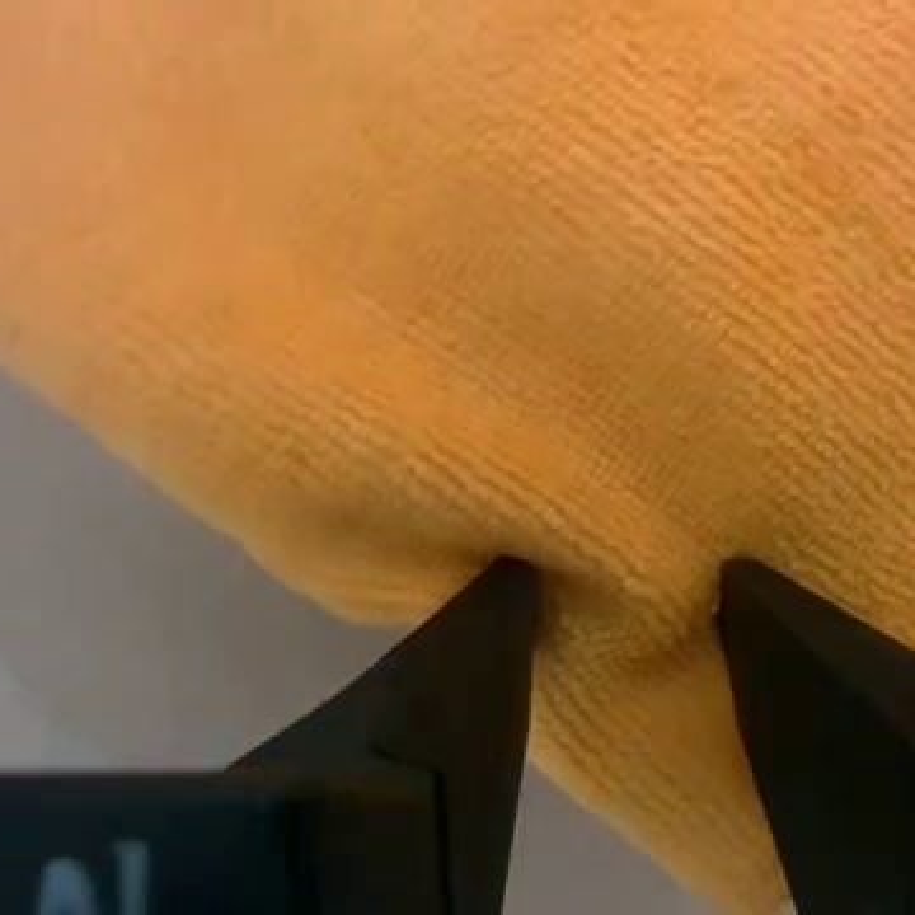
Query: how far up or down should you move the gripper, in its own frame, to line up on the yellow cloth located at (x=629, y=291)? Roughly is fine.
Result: 4cm up.
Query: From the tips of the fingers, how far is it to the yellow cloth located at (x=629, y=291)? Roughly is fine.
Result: 4cm.
